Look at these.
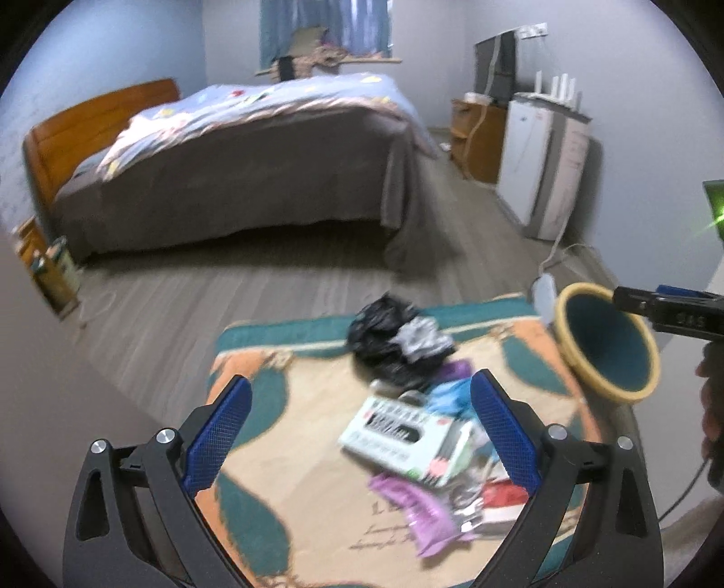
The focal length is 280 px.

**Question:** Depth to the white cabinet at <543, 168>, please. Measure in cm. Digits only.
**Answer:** 81.6

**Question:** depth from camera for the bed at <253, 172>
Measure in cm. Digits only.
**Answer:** 74.5

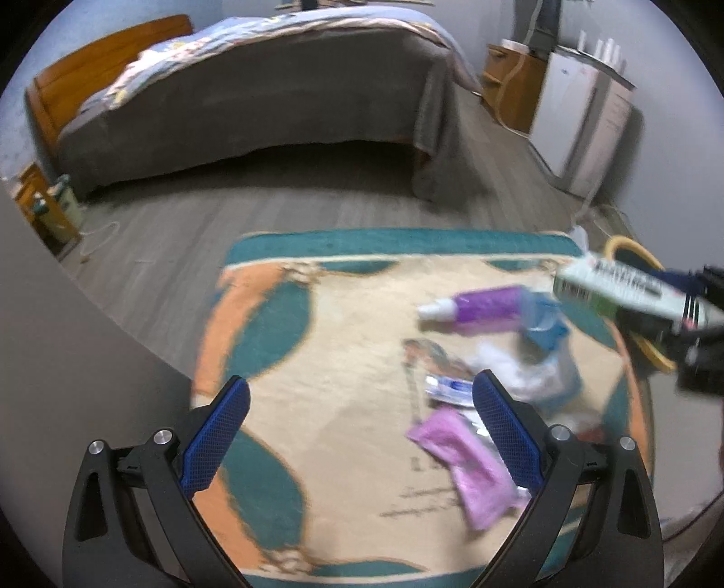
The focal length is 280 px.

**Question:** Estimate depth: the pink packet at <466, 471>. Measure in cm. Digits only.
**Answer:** 18.4

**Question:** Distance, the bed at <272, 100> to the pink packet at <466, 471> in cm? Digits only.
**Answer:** 88.7

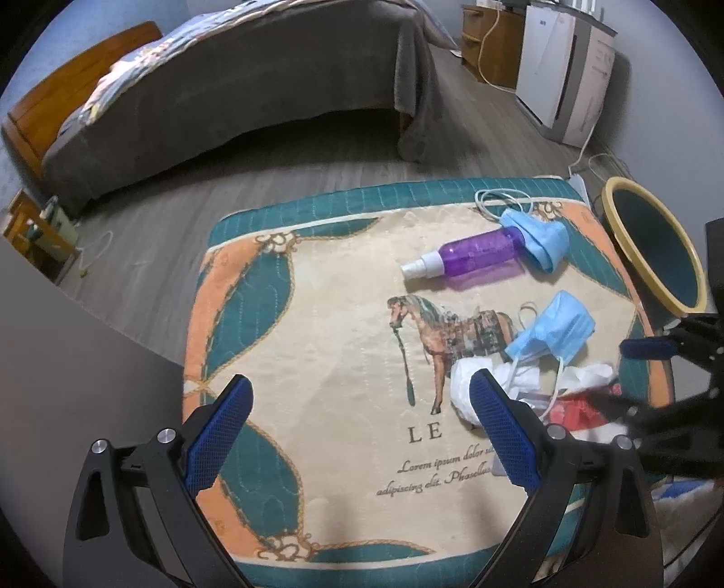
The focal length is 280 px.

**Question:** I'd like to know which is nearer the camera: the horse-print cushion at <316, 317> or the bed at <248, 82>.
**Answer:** horse-print cushion

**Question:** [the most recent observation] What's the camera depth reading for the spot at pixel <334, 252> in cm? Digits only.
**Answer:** 27.7

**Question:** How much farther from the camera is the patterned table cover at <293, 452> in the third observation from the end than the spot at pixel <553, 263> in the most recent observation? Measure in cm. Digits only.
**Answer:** 4.7

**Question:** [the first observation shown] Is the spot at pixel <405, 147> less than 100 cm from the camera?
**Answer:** yes

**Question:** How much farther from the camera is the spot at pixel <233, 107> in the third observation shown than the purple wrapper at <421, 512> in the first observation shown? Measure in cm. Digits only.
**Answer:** 40.7

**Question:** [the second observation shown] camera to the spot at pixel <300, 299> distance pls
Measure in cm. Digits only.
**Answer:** 29.0

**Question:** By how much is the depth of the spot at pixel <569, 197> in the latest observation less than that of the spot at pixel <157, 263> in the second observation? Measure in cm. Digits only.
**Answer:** 35.2

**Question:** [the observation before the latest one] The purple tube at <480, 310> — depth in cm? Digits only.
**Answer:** 26.1

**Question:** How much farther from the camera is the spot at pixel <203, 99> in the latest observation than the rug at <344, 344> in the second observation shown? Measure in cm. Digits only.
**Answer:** 30.4

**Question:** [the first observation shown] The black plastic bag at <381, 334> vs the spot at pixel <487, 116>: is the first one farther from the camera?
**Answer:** no

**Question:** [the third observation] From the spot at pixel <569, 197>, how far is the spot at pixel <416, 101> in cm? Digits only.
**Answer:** 49.3

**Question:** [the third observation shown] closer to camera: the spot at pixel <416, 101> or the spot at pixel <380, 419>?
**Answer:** spot at pixel <380, 419>

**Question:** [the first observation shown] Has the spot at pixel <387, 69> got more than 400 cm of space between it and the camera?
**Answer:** no

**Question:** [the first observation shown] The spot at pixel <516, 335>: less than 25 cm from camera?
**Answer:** no

